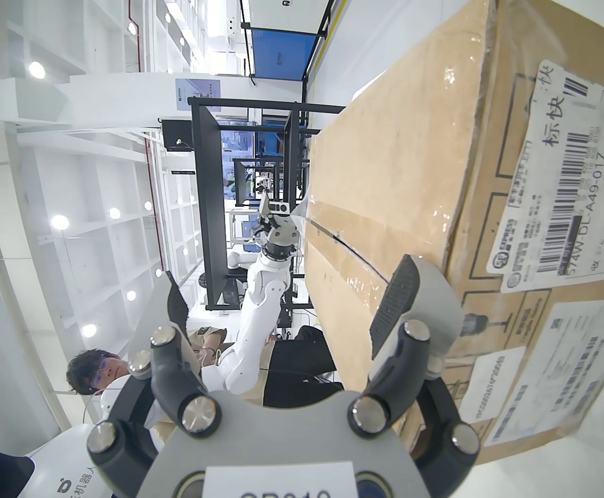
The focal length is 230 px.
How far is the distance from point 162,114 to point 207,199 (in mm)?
2931

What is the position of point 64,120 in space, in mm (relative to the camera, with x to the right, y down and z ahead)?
(-3019, -1606, 2802)

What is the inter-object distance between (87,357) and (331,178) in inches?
44.02

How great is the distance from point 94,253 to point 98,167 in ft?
4.644

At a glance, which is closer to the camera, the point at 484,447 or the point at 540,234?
the point at 540,234

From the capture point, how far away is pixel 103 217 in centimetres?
379.0

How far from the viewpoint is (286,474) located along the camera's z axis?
46 millimetres

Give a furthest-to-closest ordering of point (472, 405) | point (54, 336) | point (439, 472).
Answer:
point (54, 336) → point (472, 405) → point (439, 472)

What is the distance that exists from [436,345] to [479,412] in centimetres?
8.7

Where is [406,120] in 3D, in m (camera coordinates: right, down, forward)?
(0.055, -0.060, 0.110)

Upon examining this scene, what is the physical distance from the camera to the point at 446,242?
0.297ft

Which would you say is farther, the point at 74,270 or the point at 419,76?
the point at 74,270

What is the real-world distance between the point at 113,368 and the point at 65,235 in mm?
3598

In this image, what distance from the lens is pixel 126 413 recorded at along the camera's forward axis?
0.064 meters

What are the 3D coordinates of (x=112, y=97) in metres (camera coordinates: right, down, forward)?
(-2.348, -1.873, 2.804)

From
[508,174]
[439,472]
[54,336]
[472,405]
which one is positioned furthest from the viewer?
[54,336]

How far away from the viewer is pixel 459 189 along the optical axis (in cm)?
8.2

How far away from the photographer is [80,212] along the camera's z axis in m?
3.467

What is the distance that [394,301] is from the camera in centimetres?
9.0

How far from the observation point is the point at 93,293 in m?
3.619

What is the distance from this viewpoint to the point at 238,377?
584 millimetres

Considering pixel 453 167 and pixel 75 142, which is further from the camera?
pixel 75 142

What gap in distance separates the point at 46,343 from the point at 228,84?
4162mm
